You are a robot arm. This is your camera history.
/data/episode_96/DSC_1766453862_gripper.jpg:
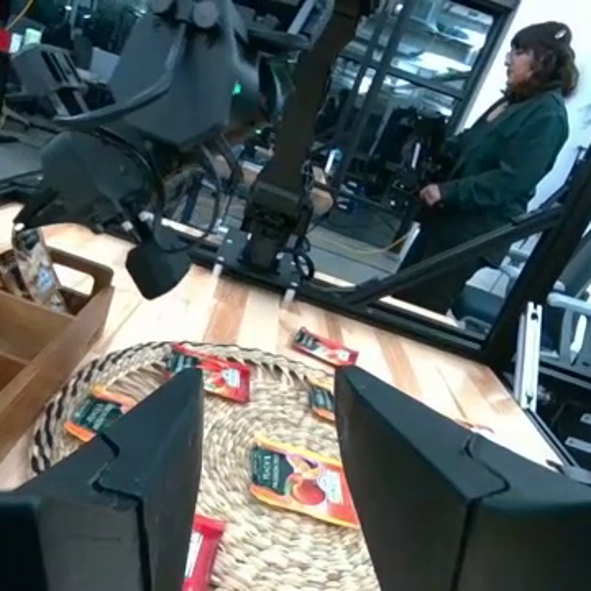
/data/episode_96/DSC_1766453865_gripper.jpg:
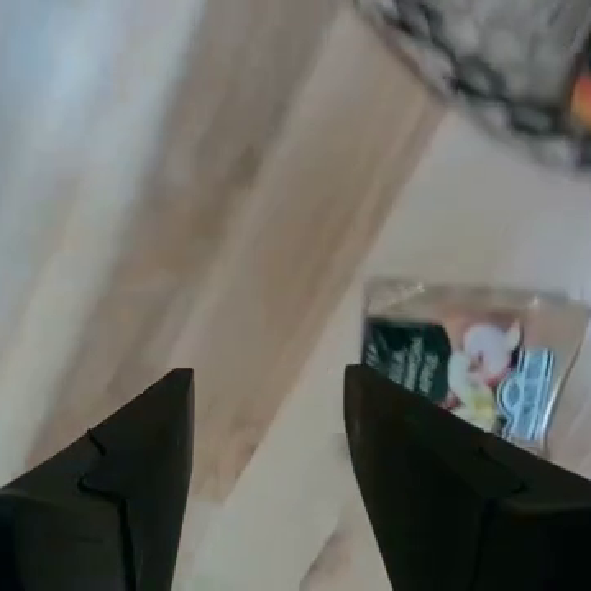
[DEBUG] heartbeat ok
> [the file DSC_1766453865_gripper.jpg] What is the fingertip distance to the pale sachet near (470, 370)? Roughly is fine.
about 122 millimeters
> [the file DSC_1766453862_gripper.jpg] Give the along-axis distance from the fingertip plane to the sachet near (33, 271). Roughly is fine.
about 296 millimeters
